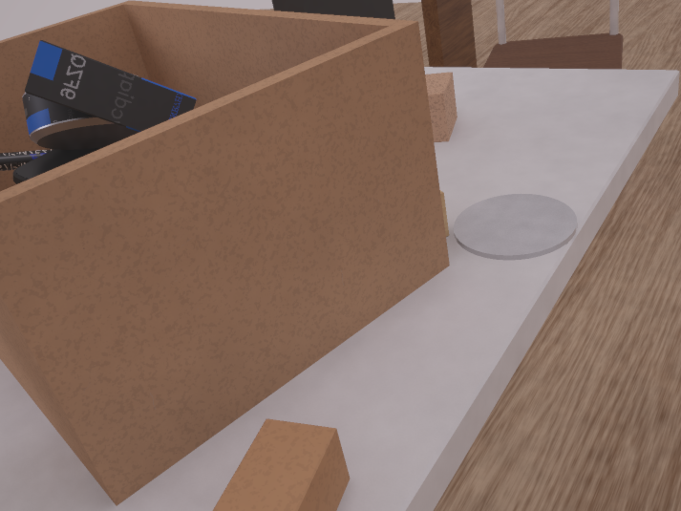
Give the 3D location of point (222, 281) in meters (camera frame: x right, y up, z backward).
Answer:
(-0.061, -0.013, -0.359)

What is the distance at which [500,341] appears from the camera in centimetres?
40.6

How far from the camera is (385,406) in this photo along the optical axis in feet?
1.245

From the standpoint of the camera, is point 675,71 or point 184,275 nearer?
point 184,275

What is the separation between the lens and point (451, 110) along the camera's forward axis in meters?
0.676

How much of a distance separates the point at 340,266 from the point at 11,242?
18.6cm

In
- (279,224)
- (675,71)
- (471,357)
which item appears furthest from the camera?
(675,71)

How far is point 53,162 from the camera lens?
1.612ft

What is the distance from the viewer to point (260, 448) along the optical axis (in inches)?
12.62

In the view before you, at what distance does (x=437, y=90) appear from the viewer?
2.123ft

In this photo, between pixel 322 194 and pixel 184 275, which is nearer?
pixel 184 275

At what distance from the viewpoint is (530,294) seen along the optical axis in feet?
1.438

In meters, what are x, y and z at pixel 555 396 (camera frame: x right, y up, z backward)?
(0.508, -0.334, -1.621)

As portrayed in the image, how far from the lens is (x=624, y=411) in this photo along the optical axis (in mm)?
1544

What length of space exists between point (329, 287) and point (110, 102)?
161 mm

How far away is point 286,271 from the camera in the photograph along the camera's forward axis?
0.386m

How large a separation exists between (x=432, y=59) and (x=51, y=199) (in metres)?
2.529

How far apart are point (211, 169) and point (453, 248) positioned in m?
0.223

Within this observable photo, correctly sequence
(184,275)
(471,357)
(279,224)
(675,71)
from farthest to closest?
(675,71) > (471,357) > (279,224) > (184,275)

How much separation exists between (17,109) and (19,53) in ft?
0.159

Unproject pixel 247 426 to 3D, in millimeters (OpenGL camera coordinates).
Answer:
(-52, -95, -387)

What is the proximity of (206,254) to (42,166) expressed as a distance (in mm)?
205

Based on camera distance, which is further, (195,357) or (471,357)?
(471,357)
